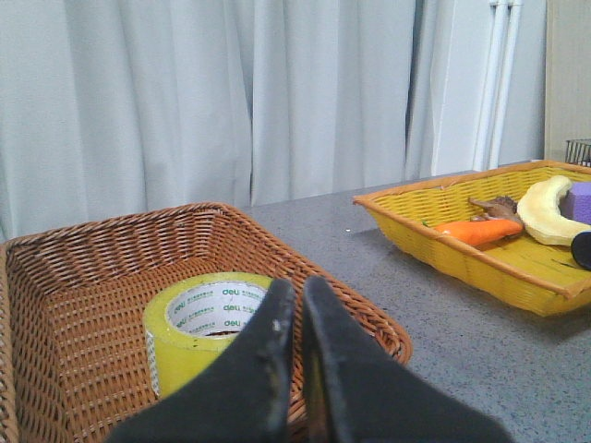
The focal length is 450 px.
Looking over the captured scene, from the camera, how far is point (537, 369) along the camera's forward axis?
78mm

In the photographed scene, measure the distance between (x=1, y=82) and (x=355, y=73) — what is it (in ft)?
1.685

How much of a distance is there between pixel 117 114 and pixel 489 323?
1.996 feet

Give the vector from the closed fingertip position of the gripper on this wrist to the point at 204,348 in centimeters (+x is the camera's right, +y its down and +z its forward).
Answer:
(-5.8, 5.9, 17.3)

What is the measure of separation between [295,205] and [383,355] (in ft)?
2.262

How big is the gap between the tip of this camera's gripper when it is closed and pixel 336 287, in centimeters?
25.8

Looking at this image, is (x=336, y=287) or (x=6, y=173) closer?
(x=336, y=287)

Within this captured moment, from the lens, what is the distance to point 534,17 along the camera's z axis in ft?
2.859

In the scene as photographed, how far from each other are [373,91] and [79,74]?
18.46 inches

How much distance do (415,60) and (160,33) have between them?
45.8 cm

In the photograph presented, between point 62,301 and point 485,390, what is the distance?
43.9cm

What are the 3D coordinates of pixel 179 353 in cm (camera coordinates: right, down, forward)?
(-7.4, 9.5, 29.1)

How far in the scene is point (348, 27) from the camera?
735 millimetres

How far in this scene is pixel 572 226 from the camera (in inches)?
22.49

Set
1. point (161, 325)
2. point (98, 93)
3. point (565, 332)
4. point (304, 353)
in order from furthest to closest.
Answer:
point (98, 93)
point (565, 332)
point (161, 325)
point (304, 353)

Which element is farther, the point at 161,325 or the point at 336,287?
the point at 336,287

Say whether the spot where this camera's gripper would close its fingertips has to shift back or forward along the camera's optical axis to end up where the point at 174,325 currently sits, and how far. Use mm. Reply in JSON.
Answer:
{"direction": "forward", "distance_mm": 222}

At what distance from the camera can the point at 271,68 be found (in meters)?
0.689

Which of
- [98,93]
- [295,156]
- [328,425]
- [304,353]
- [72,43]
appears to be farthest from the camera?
[295,156]

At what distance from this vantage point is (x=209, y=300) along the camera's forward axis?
0.373 m

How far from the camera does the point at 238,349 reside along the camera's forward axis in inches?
3.04

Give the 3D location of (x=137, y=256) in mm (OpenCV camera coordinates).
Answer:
(-175, 58, 503)

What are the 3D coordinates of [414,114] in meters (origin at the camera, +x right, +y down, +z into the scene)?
(0.223, -0.167, 0.863)

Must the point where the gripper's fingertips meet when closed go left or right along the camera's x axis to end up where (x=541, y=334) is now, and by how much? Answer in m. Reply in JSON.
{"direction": "right", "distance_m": 0.046}

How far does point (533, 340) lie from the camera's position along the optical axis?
0.083m

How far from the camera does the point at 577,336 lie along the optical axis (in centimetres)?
41.2

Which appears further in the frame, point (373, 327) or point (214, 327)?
point (214, 327)
